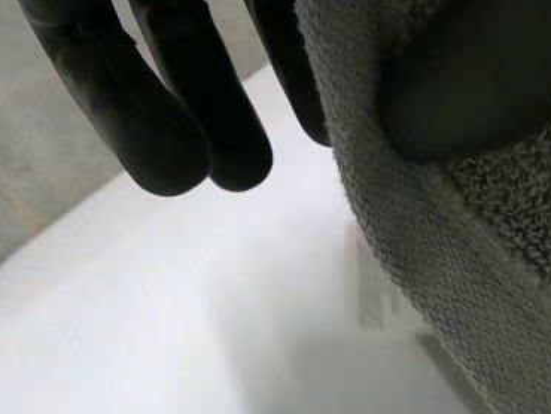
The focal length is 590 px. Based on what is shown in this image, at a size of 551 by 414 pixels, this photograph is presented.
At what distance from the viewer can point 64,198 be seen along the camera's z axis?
58.5cm

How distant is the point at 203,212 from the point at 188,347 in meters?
0.130

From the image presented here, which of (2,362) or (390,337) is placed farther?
(2,362)

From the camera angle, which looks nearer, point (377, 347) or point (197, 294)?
point (377, 347)

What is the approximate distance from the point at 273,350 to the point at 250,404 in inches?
0.94

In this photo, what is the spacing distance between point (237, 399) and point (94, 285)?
8.21 inches

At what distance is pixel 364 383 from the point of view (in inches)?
7.57

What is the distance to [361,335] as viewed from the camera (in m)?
0.210

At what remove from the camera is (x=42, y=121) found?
55.4 cm

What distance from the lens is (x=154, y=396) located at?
0.261 metres

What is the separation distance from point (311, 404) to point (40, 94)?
1.459 ft

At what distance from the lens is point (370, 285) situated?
0.756 feet

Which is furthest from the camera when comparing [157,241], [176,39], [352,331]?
[157,241]

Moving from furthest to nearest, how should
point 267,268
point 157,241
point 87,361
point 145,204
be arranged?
point 145,204, point 157,241, point 87,361, point 267,268

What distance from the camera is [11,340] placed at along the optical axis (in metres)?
0.421

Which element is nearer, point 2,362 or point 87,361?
point 87,361

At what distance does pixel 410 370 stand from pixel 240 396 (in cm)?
7.2

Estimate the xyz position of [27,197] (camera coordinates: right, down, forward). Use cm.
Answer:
(-23.3, -1.0, 57.6)

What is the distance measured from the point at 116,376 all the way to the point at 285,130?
0.205m

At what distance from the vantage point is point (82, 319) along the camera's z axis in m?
0.373

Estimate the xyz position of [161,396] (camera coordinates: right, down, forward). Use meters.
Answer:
(-0.048, 0.081, 0.258)

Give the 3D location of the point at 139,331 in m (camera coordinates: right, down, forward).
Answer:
(-0.071, 0.065, 0.316)

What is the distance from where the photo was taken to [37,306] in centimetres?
43.9
